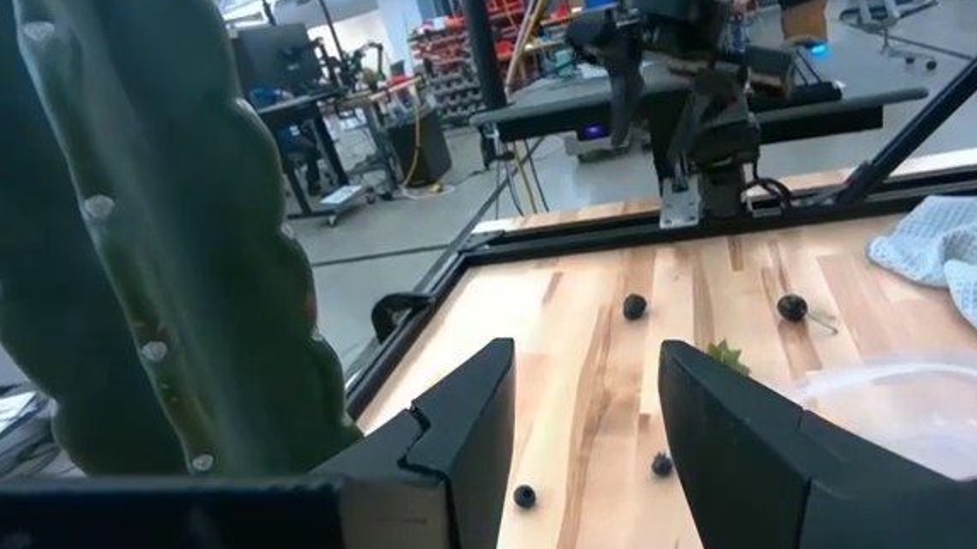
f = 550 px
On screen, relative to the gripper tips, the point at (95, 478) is lower.
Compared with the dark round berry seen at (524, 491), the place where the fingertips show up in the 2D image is higher.
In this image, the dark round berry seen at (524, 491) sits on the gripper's left.
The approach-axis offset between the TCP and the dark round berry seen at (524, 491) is 31.3 centimeters.
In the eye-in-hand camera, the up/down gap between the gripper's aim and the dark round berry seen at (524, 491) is 31.8 centimeters down.
